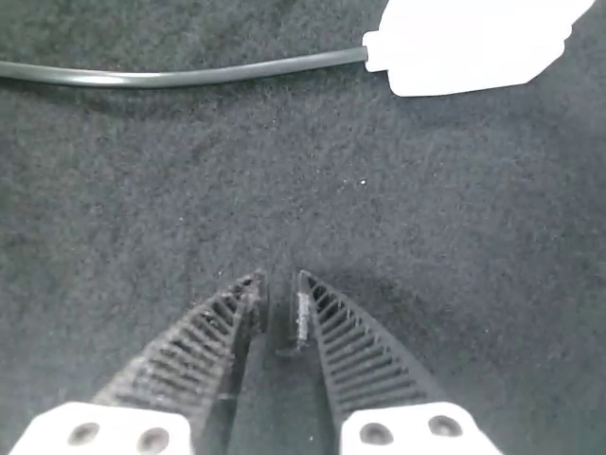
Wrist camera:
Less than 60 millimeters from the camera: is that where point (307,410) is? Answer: no
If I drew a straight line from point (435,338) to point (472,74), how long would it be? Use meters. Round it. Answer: around 0.09 meters
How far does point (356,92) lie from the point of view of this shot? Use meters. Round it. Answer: around 0.15 meters
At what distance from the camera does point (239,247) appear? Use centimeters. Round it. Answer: around 14 centimeters
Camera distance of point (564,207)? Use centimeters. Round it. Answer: around 16 centimeters
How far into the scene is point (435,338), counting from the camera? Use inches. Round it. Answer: around 6 inches
